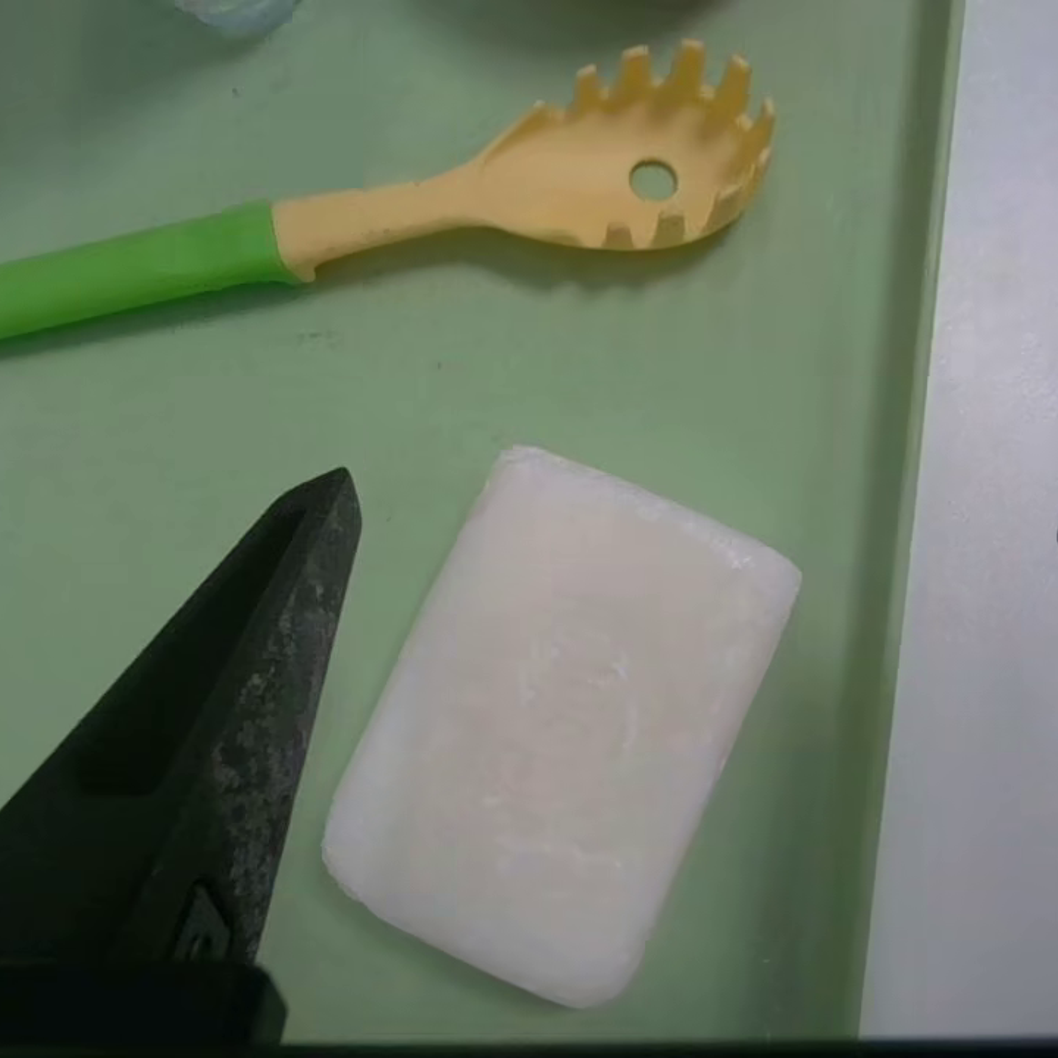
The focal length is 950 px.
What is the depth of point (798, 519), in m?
0.19
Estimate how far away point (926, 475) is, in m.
0.19
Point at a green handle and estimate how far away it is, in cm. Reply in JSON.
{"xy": [204, 254], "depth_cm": 18.5}
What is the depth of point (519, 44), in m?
0.20
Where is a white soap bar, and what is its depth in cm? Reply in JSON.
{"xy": [523, 791], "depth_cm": 15.8}
